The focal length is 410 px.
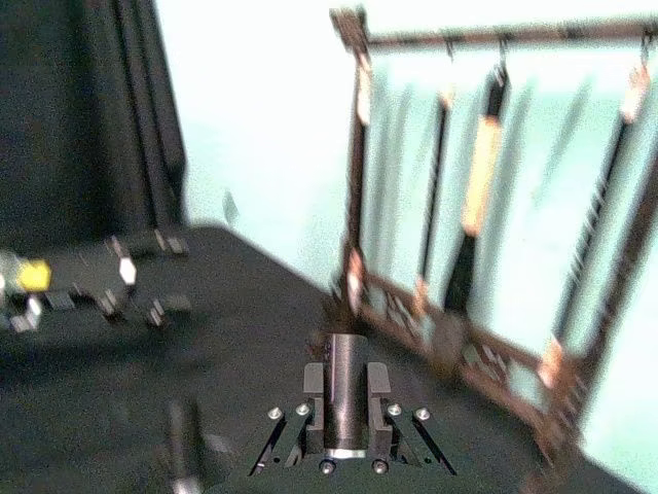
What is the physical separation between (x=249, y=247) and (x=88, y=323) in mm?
307

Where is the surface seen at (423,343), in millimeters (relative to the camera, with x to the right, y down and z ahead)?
(97, 96, 406)

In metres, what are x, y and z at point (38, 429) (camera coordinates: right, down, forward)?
(-0.268, 0.170, 0.373)

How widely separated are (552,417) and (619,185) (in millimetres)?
175

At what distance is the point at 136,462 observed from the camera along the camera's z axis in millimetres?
343

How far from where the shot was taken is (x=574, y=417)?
0.293 metres

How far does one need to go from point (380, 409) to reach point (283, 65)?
55.5 cm

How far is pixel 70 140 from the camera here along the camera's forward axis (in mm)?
822

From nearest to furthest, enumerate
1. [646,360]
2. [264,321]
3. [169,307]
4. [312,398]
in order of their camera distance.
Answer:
[312,398] → [646,360] → [169,307] → [264,321]

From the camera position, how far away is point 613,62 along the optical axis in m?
0.274

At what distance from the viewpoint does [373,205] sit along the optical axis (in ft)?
1.636

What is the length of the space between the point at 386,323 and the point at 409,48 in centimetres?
26.6

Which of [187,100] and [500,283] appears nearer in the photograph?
[500,283]

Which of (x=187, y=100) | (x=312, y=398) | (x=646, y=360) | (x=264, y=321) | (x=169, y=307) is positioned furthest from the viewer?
(x=187, y=100)

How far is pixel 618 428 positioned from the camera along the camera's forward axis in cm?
33.0

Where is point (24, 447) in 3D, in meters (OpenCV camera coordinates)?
(-0.268, 0.177, 0.356)

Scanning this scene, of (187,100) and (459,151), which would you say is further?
(187,100)

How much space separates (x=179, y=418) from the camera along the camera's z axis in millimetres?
236

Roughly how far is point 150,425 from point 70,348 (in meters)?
0.183

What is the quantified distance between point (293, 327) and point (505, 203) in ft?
0.992

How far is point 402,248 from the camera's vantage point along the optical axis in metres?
0.478

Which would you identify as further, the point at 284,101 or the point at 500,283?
the point at 284,101

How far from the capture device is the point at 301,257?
665 mm
